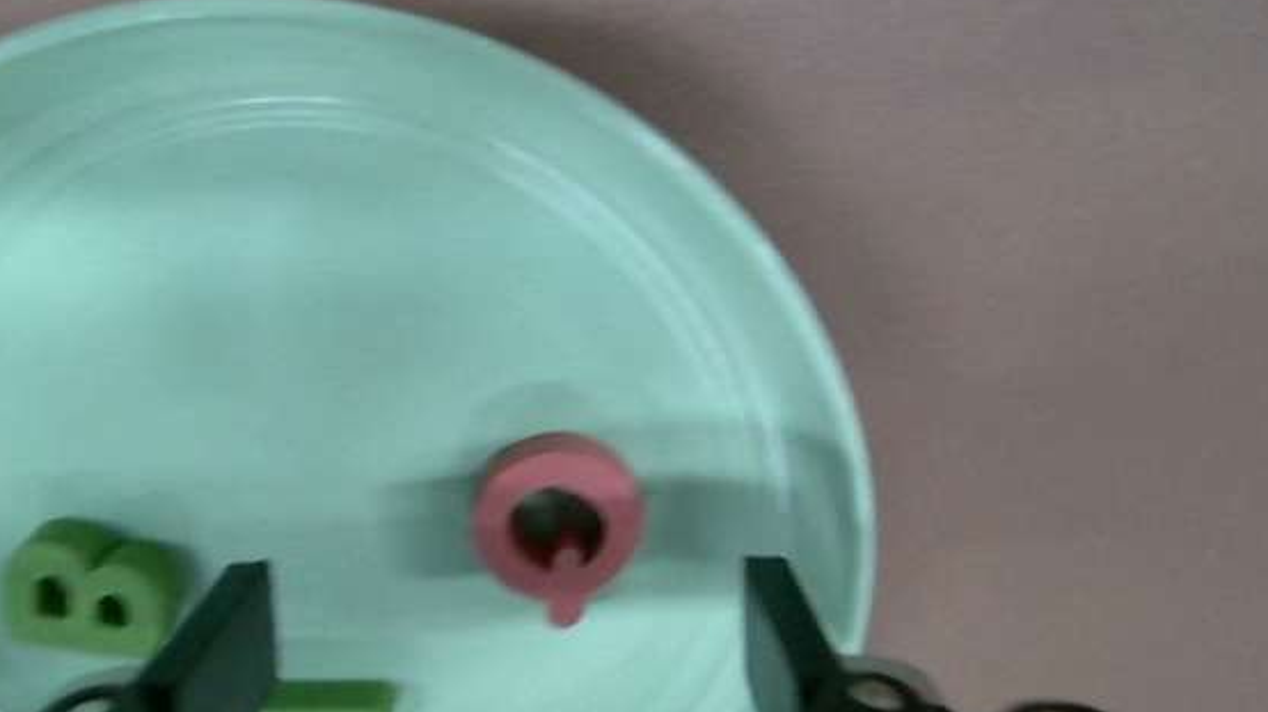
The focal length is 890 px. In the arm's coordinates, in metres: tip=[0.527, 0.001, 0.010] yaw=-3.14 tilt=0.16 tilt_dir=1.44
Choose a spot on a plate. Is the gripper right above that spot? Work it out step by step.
Plate: at (218, 278)
Where the gripper would land: (509, 568)
Gap right in the picture ≈ -0.051 m
Gap up in the picture ≈ 0.056 m
Picture right, in the arm's axes = (cos(yaw), sin(yaw)) = (cos(-3.14), sin(-3.14)) = (-1.000, -0.002)
Picture up, in the arm's axes = (-sin(yaw), cos(yaw)) = (0.002, -1.000)
Move = gap right × picture right + gap up × picture up = -0.051 × (-1.000, -0.002) + 0.056 × (0.002, -1.000) = (0.051, -0.056) m
Goal = tip + move = (0.527, 0.001) + (0.051, -0.056) = (0.578, -0.055) m
Distance to move = √(0.051² + (-0.056)²) = 0.076 m
Lined up (within 0.02 m)? 0.076 ≥ 0.02, so no
